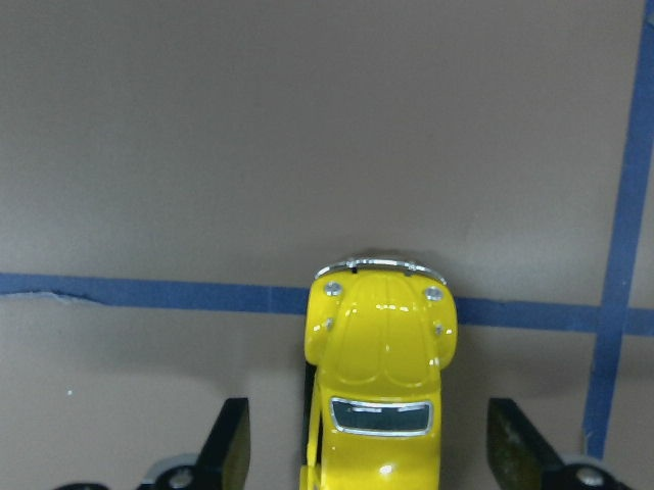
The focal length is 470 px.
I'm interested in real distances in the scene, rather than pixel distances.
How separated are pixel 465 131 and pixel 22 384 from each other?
0.586 ft

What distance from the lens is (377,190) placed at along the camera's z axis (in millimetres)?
161

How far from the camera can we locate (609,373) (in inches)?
6.81

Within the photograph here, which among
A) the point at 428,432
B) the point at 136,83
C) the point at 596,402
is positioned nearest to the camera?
the point at 428,432

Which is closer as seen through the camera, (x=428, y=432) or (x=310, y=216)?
(x=428, y=432)

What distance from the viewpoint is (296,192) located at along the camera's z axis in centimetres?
16.1

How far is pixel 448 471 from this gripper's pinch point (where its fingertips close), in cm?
4.5

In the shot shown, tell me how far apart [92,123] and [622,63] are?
17.8 centimetres

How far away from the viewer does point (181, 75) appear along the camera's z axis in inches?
6.08

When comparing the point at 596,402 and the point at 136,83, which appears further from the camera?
the point at 596,402

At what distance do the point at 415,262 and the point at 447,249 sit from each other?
0.040ft

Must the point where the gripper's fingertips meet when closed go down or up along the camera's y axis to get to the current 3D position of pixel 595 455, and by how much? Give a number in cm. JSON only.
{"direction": "down", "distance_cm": 2.1}

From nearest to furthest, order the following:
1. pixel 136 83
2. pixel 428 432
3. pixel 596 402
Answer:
pixel 428 432
pixel 136 83
pixel 596 402

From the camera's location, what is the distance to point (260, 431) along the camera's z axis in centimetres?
17.3

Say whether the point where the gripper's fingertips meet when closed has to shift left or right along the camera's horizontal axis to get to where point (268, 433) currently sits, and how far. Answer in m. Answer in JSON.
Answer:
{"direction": "left", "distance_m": 0.035}

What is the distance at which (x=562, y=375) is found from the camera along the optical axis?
173 millimetres

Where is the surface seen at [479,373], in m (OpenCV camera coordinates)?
(0.054, 0.047, 0.172)

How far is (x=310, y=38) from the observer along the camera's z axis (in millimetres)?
154

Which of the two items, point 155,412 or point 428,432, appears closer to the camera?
point 428,432

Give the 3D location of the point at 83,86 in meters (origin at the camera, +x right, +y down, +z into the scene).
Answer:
(-0.081, -0.052, 0.154)

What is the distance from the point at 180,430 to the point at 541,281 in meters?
0.140

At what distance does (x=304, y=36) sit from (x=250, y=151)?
0.041 metres

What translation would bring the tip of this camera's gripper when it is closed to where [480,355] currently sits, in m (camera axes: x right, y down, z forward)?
(0.042, -0.018, 0.010)

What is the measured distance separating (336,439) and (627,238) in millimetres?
122

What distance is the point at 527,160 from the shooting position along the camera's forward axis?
0.529 ft

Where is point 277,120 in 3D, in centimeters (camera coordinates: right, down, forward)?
(-1.8, -4.1, 15.7)

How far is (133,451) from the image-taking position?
0.173 m
